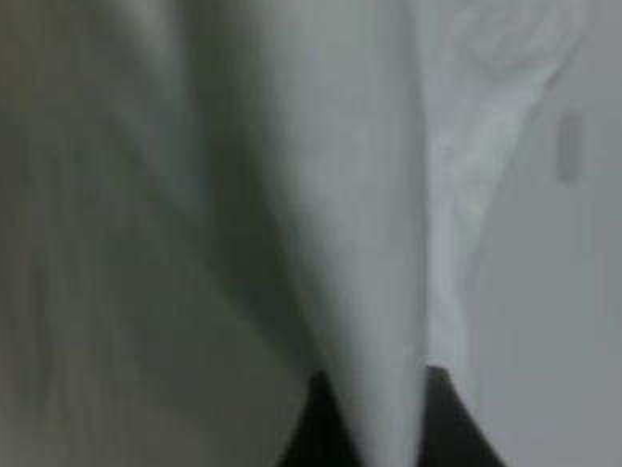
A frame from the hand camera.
Let me know how far beyond point 318,411 point 566,168 sits along the viewing direction. I need it in mm. Leave out the unit. Answer: 305
For this image, determine the depth of point 502,290. I need it in mm. Leave out the unit. Answer: 394
What's the distance from my viewpoint to point 614,72 (mm)? Leave out the unit. Answer: 420
How far does point 520,248 lie from the point of view of this shot (mm)? Leave out the unit. Answer: 397
